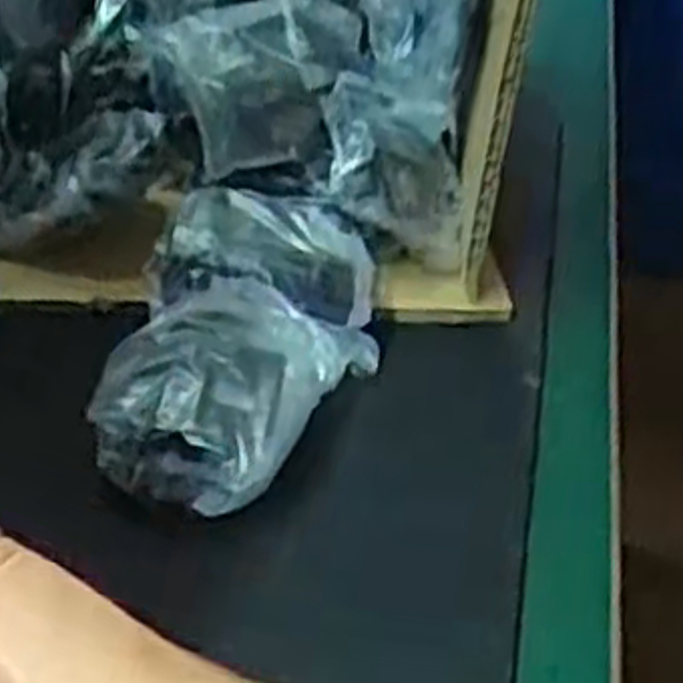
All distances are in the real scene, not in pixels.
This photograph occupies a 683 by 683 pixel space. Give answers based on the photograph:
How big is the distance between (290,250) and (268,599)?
120 mm

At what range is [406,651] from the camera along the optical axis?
0.414 meters

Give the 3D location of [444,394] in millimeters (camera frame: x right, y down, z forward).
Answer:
(35, 18, 457)

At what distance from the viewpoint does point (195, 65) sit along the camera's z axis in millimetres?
464

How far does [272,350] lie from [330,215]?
0.243 feet

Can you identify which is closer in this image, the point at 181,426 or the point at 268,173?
the point at 181,426

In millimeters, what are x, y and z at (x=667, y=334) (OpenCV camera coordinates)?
(288, -6, 1196)

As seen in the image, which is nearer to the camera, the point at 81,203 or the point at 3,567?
the point at 3,567

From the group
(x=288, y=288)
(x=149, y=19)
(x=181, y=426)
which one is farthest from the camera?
(x=149, y=19)

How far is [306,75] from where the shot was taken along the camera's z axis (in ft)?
1.577

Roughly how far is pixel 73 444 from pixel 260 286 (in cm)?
8.5

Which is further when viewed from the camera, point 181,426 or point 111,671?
point 181,426

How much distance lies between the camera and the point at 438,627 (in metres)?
0.414

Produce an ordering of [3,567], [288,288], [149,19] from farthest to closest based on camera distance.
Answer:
[149,19]
[288,288]
[3,567]

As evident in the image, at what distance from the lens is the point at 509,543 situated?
1.365 ft

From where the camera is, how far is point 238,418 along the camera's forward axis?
388 millimetres

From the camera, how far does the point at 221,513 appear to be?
384 millimetres

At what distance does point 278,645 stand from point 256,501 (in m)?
0.052

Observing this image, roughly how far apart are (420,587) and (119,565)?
0.093 meters

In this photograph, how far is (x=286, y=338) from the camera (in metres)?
0.426

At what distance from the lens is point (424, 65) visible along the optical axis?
0.477 m

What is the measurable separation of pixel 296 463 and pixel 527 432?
92 mm

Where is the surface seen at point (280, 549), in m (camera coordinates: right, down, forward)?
(-0.018, 0.062, 0.395)
